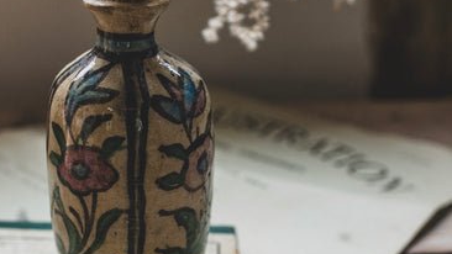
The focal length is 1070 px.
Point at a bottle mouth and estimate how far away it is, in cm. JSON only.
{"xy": [126, 14], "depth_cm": 49.6}
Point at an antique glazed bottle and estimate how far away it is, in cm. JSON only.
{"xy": [129, 167], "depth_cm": 49.7}
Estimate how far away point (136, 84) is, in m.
0.500
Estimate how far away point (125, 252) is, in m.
0.512
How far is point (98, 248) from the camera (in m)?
0.513
